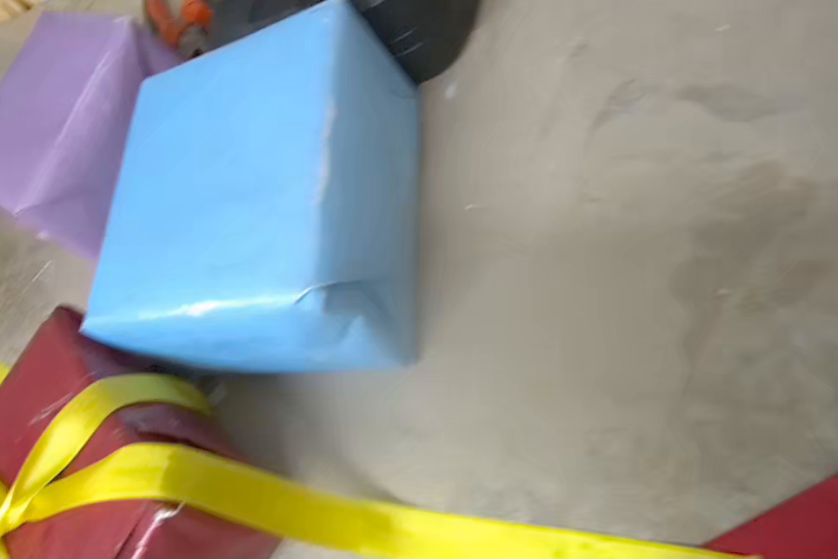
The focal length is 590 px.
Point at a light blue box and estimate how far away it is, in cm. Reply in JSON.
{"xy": [259, 256], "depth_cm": 22.0}
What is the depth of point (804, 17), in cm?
22.6
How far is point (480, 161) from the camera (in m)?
0.28
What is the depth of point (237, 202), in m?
0.24
